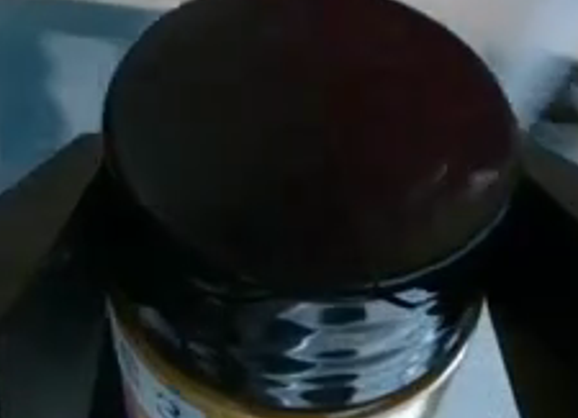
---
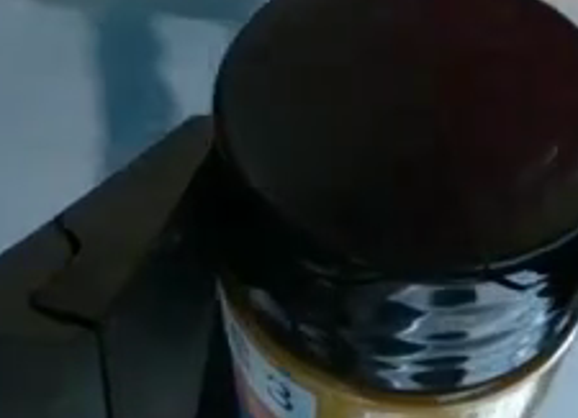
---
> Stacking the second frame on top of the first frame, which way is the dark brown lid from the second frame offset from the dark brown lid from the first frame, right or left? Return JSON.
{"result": "right"}
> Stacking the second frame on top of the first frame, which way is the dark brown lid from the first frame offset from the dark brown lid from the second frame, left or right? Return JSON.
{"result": "left"}
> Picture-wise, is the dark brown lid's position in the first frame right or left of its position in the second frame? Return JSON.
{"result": "left"}
